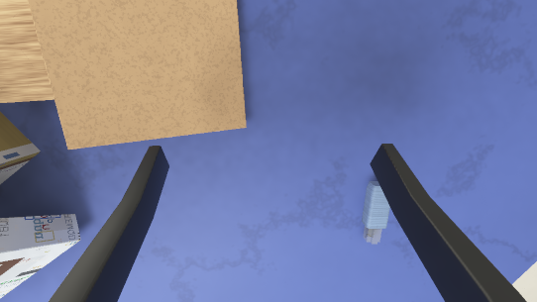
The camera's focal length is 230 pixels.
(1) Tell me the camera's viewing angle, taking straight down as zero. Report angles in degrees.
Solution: 17 deg
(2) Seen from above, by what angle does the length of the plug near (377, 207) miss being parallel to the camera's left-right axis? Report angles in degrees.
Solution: 88 deg
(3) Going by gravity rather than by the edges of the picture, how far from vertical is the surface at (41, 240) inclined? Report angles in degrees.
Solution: 0 deg
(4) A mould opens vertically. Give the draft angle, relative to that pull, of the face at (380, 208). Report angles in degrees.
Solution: 90 deg
